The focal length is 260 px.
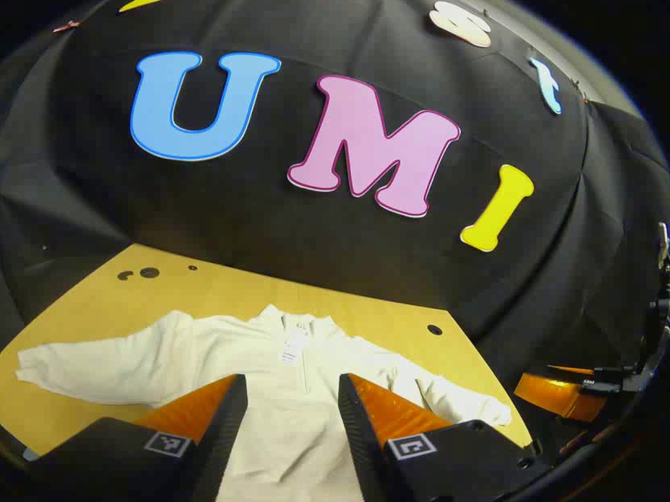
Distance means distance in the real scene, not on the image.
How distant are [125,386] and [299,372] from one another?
12.67 inches

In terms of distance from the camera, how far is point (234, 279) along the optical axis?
27.18 inches

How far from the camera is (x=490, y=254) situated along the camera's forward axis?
2.402 ft

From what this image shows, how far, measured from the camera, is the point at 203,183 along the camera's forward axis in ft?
1.767

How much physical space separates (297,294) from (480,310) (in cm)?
70.5

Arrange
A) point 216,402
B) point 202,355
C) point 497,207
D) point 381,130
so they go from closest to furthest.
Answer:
point 216,402
point 202,355
point 381,130
point 497,207

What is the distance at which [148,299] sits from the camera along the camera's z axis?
1.589ft

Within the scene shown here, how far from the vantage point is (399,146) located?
53.3cm

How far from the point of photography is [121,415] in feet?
0.667

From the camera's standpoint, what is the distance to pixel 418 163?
562 mm

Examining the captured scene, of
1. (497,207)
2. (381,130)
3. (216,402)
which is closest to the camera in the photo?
(216,402)

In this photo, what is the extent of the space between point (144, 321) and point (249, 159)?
46.1 centimetres

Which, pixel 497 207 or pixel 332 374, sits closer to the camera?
pixel 332 374

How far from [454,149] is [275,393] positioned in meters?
0.707

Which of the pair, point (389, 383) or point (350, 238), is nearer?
point (389, 383)

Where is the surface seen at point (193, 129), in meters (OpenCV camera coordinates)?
(-0.291, -0.306, 0.439)

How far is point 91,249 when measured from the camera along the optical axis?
1.893 feet

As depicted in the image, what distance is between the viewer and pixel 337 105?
0.465 metres

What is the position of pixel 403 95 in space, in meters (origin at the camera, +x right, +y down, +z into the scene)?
(0.166, -0.386, 0.464)

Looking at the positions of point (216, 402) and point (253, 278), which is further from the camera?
point (253, 278)

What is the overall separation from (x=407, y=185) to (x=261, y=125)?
0.368 m

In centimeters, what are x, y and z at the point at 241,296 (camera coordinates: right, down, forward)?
(-23.8, 13.4, 62.6)

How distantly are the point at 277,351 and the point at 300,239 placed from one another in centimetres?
32.9
